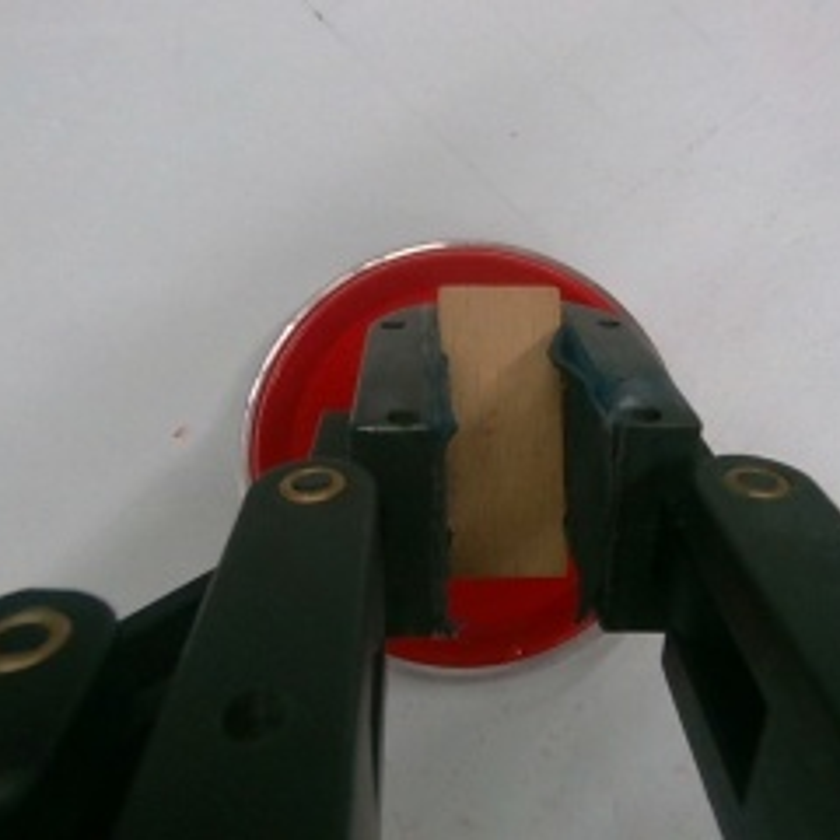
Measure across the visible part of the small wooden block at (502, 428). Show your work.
Real size ≈ 4.0 cm
Edges: (500, 288), (505, 578)
Size in pixels = √((505 - 500)² + (578 - 288)²) = 290 px
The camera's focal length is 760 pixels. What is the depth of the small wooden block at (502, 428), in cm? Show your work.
Depth = focal length · real size / size in pixels = 760 · 4.0 / 290 = 10.5 cm
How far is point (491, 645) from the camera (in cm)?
13.0
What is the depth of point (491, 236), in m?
0.16
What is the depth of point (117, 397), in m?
0.15
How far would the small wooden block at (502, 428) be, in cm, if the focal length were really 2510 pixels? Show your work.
Depth = focal length · real size / size in pixels = 2510 · 4.0 / 290 = 34.6 cm
